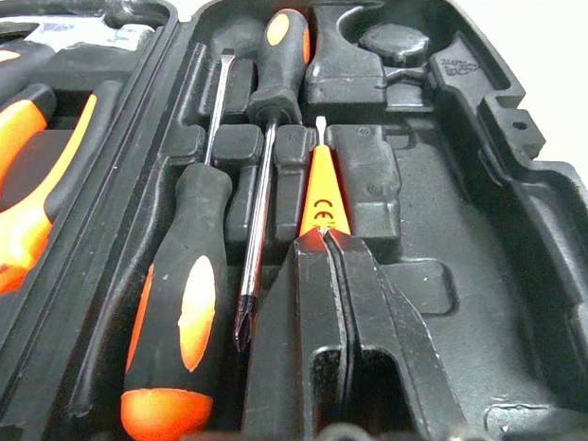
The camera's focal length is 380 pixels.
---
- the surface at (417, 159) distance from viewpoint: 14 centimeters
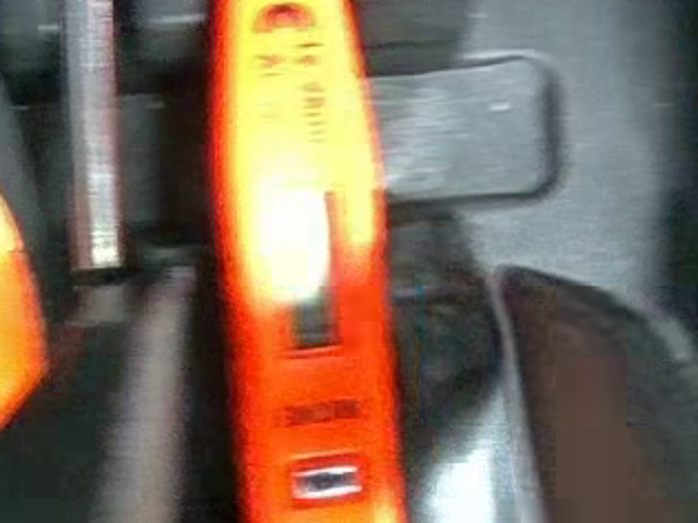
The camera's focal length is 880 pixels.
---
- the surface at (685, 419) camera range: 8 centimeters
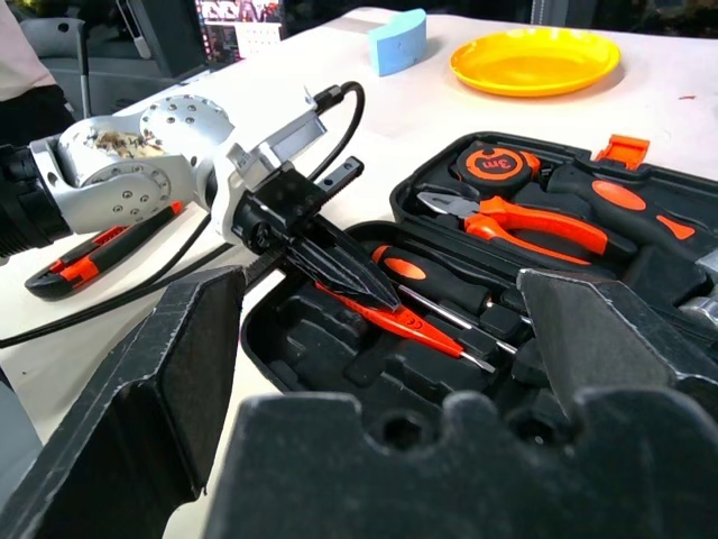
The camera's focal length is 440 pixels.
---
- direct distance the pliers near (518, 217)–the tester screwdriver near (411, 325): 11 centimeters
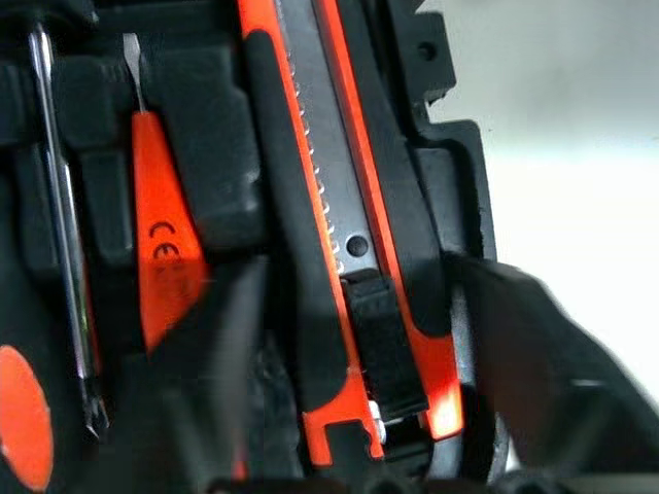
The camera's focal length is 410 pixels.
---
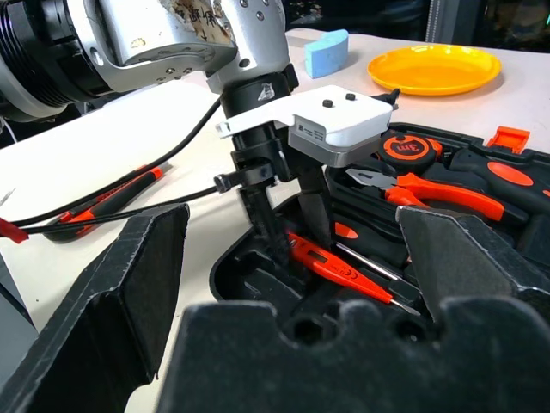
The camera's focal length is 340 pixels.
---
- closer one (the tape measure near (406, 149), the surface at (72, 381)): the surface at (72, 381)
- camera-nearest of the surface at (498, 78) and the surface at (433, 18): the surface at (498, 78)
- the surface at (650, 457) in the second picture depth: 7 centimeters
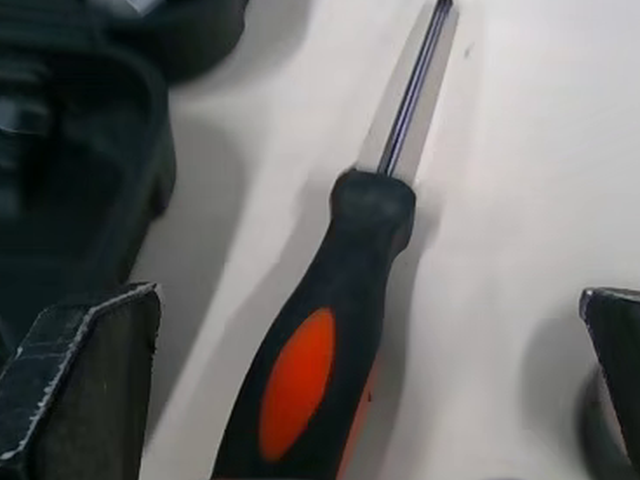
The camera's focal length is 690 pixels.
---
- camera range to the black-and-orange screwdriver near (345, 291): 15 centimeters
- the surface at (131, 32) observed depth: 19 centimeters
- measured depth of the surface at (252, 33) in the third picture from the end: 10 centimeters
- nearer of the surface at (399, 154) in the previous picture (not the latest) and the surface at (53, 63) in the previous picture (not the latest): the surface at (53, 63) in the previous picture (not the latest)
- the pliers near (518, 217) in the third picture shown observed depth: 29 centimeters
